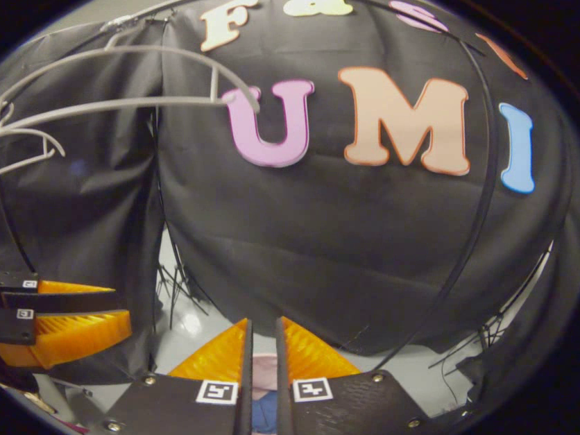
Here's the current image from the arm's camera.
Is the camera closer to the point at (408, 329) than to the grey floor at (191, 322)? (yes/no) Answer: yes
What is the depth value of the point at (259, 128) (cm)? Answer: 59.3 centimetres
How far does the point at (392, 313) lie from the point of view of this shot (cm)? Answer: 63.3 centimetres
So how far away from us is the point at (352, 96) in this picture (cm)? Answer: 46.8 centimetres
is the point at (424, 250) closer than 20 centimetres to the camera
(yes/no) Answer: no
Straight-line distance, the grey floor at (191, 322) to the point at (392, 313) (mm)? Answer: 987 millimetres
